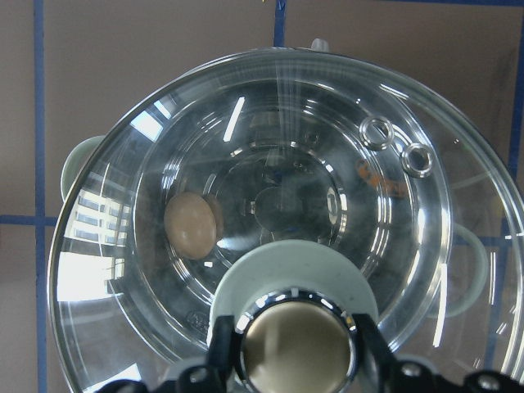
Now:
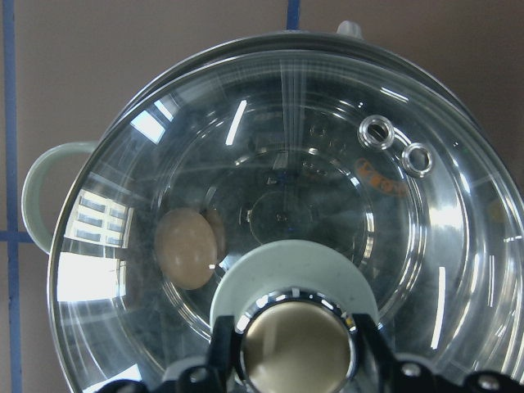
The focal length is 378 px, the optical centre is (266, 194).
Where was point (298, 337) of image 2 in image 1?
moved
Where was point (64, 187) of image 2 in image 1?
hidden
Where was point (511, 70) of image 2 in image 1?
[464, 76]
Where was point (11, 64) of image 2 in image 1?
[40, 73]
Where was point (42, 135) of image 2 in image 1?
[66, 134]
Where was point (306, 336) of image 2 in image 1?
moved
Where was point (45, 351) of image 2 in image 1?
hidden
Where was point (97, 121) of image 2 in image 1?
[114, 121]
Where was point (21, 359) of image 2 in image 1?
[46, 329]
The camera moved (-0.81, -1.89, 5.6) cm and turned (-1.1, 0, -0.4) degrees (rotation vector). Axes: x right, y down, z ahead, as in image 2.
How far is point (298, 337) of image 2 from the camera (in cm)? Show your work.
Same point in image 1: it moved, so can't triangulate
Depth by eye ≈ 13.8 cm
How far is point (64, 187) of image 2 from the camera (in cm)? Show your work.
Same point in image 1: hidden, so can't triangulate
Depth by eye ≈ 33.2 cm
